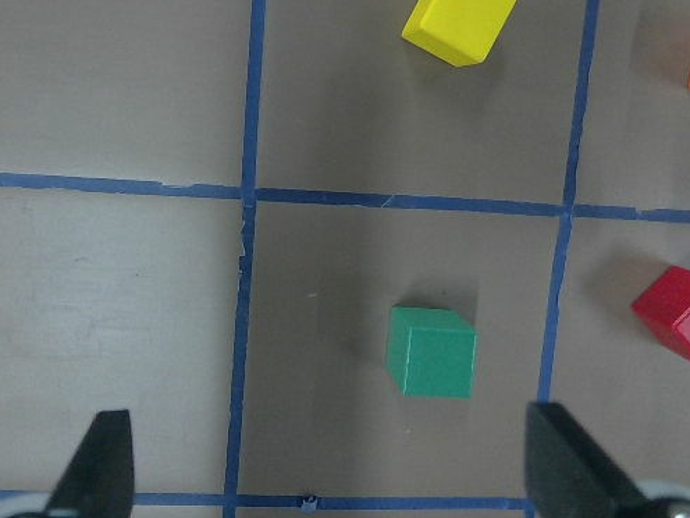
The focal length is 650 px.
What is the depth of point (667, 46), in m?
0.478
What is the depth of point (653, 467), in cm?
51.9
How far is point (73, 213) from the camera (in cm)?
46.1
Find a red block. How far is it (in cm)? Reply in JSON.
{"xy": [674, 308], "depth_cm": 46.5}
